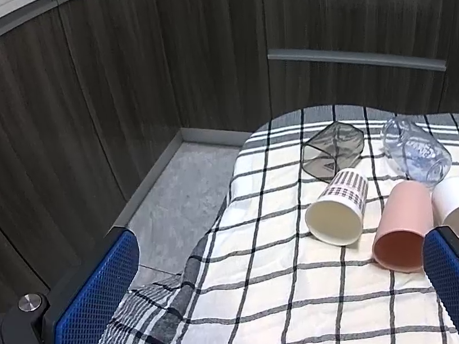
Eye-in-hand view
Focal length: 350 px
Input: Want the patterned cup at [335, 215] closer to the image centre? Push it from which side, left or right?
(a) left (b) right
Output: b
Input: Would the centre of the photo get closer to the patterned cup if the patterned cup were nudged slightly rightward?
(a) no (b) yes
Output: a
